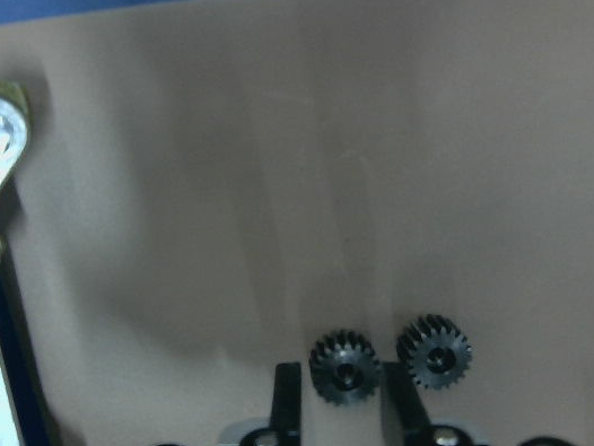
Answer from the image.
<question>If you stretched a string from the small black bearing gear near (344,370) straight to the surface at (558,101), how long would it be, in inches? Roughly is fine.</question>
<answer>4 in</answer>
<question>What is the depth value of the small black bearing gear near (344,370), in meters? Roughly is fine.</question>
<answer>0.17 m</answer>
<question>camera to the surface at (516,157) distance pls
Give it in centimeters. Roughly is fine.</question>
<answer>17 cm</answer>
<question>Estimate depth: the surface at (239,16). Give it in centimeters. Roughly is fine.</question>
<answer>15 cm</answer>
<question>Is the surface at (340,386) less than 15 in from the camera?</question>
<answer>yes</answer>
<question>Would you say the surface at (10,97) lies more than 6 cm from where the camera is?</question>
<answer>yes</answer>
